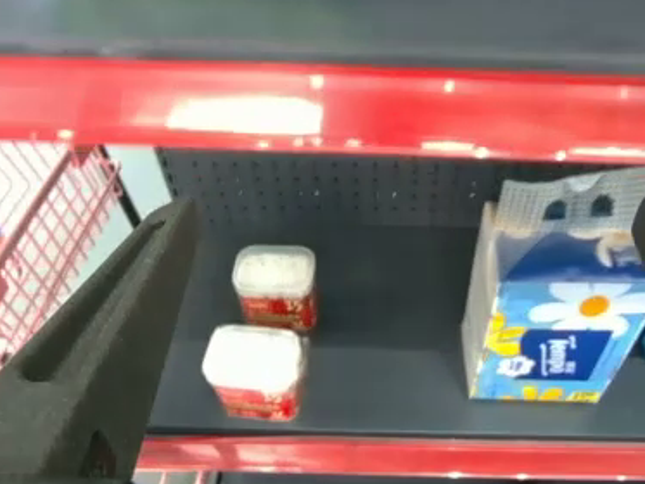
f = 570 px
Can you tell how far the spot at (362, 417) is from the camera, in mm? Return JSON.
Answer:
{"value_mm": 575}
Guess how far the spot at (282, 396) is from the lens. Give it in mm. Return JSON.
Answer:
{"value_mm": 543}
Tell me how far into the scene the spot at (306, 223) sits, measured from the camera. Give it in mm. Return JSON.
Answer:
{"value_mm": 763}
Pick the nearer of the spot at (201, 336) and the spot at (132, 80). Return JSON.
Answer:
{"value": "spot at (132, 80)"}
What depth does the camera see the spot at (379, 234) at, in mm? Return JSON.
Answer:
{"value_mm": 727}
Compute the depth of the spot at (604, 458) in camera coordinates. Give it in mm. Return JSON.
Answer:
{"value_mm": 549}
